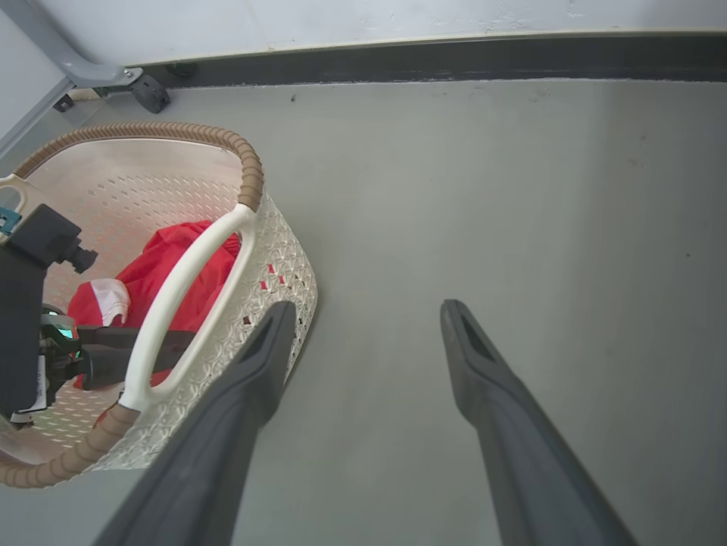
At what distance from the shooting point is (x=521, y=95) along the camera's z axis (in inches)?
16.20

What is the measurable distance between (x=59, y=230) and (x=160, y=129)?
0.100 m

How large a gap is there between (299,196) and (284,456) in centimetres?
28.3

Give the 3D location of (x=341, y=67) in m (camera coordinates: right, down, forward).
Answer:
(-0.028, -0.273, 0.519)

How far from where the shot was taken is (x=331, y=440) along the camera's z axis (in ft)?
0.948

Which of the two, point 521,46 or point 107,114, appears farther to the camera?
point 107,114

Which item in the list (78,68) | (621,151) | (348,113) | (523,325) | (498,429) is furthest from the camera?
(78,68)

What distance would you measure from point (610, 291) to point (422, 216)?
0.178m

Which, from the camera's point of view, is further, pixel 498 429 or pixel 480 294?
pixel 480 294

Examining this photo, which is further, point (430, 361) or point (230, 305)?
point (430, 361)

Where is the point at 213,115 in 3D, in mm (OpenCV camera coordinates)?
(-234, -246, 614)

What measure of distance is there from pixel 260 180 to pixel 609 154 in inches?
12.14

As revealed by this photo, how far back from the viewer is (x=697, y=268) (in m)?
0.261

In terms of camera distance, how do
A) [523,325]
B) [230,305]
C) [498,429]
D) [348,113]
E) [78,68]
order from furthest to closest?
1. [78,68]
2. [348,113]
3. [523,325]
4. [230,305]
5. [498,429]

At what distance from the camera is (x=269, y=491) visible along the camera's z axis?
28.4 cm

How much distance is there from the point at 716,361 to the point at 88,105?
3.461 feet

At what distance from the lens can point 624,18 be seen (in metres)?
0.338

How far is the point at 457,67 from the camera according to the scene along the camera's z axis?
445 millimetres

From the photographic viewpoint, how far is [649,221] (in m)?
0.292

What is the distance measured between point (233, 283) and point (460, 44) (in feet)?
1.234

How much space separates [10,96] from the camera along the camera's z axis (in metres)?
0.680

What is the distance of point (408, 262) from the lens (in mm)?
350

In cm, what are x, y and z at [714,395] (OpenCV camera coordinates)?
(22.7, 7.8, 21.7)
